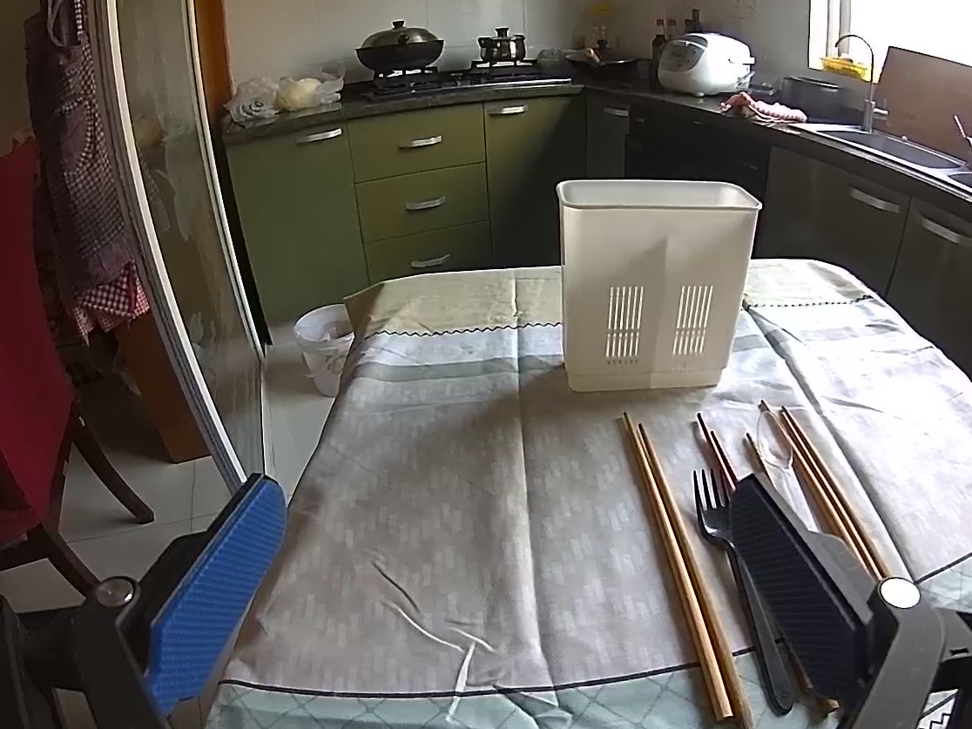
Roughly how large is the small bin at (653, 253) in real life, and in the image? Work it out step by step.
True span ≈ 16.3 cm
Opposite edges: (658, 181), (665, 387)
Apparent span = √((665 - 658)² + (387 - 181)²) = 206 px
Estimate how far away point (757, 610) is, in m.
0.246
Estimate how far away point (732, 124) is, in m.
1.205
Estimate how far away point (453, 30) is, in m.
2.012
